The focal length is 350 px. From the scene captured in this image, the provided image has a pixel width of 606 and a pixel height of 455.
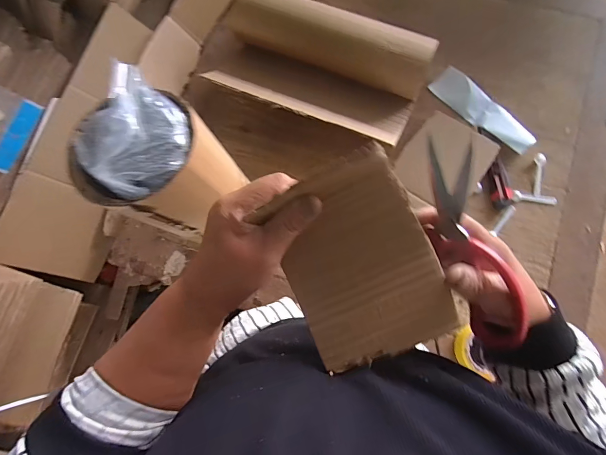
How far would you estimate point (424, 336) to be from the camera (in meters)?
0.258

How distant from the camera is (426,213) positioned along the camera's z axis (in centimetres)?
29.3

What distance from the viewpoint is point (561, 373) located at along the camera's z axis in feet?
0.929

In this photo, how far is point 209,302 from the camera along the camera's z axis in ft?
0.880

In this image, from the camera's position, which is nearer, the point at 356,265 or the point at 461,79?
the point at 356,265

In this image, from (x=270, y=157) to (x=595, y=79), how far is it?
2.421ft

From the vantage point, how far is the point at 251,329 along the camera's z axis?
1.439ft

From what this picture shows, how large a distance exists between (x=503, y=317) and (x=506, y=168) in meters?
0.553

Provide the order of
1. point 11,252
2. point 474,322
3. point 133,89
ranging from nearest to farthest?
point 474,322 → point 133,89 → point 11,252

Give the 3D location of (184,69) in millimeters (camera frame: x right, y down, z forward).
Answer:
(-278, -374, 847)

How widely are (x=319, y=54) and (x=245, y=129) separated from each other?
24.4 centimetres

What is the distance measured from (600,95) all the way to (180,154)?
2.906 feet

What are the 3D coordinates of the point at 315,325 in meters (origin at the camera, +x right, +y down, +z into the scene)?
(0.011, 0.079, 0.278)

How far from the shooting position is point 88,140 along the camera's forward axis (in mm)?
337

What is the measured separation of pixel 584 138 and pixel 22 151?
44.69 inches

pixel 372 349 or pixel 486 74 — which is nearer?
pixel 372 349

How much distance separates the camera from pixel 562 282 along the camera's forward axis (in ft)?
2.154

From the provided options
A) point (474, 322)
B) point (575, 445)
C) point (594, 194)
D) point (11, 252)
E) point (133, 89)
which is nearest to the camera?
point (575, 445)

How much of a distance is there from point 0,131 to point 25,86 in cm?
10.9

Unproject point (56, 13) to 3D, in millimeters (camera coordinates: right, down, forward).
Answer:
(-481, -418, 715)

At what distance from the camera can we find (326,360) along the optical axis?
0.893 feet

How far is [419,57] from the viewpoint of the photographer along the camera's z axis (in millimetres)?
698

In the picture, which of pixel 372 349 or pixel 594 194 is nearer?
pixel 372 349
